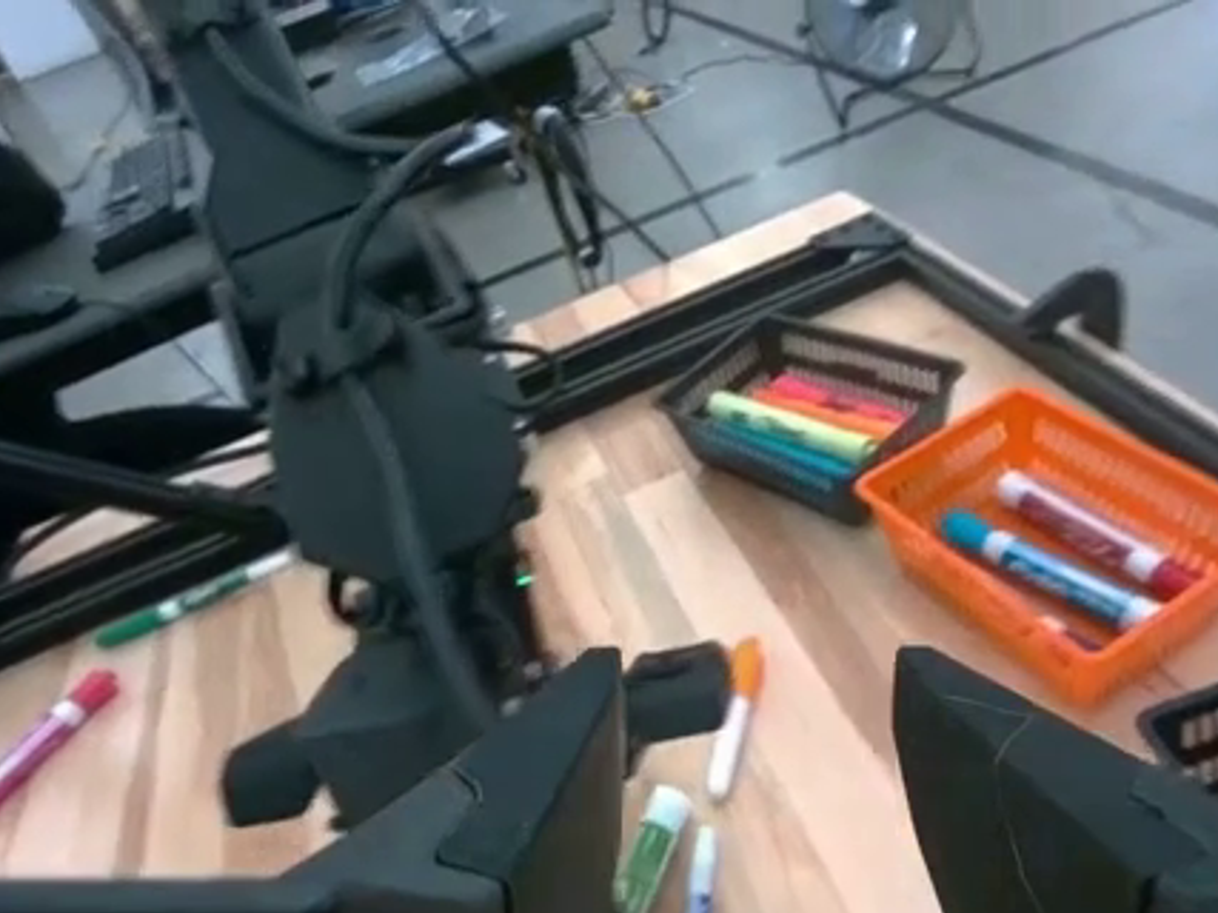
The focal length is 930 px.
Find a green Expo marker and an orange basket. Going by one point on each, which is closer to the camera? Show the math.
Green Expo marker: at (138, 626), depth ≈ 61.1 cm
Orange basket: at (1025, 432), depth ≈ 48.8 cm
Comparison: 48.8 < 61.1
Answer: orange basket
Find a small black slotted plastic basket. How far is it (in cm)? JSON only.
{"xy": [891, 375], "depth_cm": 55.7}
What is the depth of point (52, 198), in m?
1.086
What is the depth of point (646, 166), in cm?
334.2
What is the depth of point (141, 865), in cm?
46.9
